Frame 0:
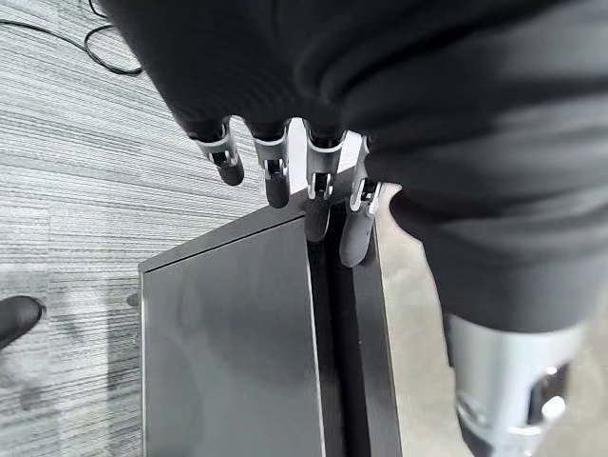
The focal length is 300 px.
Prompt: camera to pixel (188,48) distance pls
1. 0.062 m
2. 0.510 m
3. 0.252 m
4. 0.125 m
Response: 1

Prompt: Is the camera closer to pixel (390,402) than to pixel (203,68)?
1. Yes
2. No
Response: 2

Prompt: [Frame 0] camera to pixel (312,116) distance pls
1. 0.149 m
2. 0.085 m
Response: 2

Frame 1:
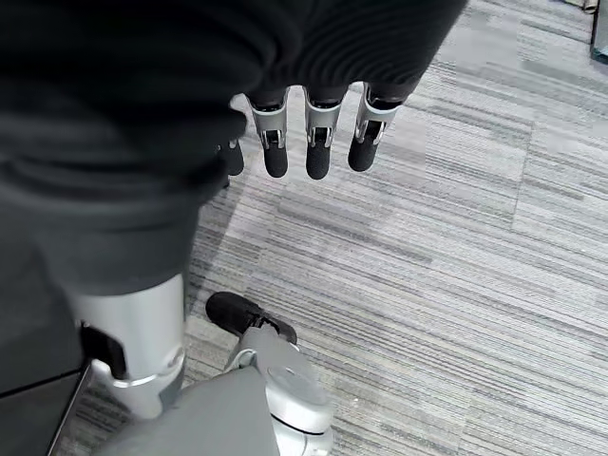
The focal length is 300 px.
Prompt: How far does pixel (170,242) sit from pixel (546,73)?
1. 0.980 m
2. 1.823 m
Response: 1

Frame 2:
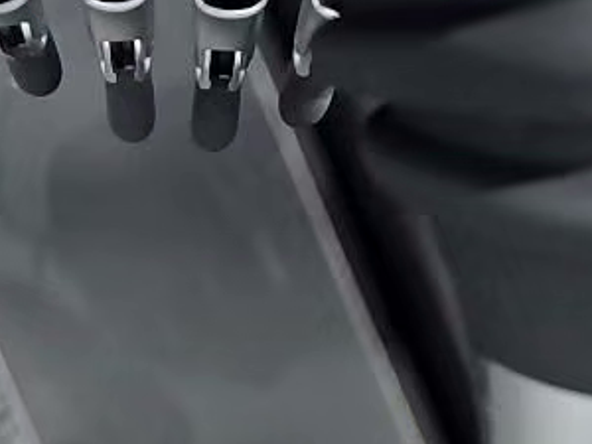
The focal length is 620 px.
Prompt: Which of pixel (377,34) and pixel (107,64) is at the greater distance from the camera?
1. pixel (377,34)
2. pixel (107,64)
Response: 2

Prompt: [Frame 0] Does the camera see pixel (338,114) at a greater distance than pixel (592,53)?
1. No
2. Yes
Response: 2

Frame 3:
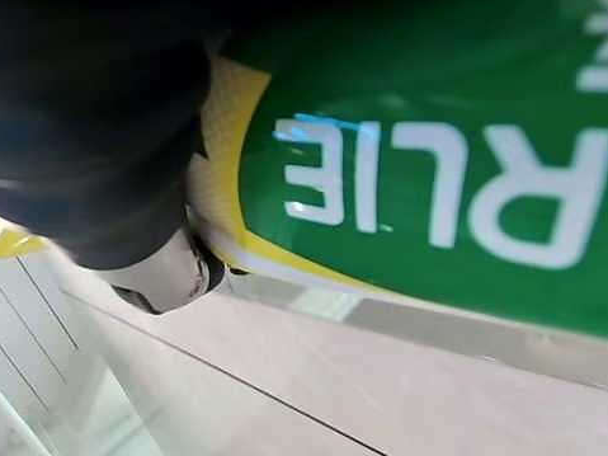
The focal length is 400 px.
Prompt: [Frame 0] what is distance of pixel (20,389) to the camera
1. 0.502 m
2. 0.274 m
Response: 1

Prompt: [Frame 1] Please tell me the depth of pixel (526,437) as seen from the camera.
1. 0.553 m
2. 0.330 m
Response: 1

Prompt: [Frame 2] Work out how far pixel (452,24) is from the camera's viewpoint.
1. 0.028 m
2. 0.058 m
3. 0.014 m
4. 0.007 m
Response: 2

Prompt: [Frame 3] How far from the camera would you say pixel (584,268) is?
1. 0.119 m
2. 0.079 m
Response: 2

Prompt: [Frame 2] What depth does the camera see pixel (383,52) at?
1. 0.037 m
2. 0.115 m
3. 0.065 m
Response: 3

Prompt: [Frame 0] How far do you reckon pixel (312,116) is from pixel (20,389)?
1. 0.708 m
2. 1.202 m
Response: 1

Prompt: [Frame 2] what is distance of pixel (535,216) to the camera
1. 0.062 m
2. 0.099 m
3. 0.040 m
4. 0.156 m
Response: 1

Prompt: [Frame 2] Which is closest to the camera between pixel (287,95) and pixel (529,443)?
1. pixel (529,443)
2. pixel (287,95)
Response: 1

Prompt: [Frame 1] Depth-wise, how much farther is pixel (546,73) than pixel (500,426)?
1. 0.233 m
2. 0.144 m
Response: 2

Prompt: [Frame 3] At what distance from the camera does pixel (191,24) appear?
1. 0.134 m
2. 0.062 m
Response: 2

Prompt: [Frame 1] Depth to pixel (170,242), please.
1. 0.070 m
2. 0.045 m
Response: 1

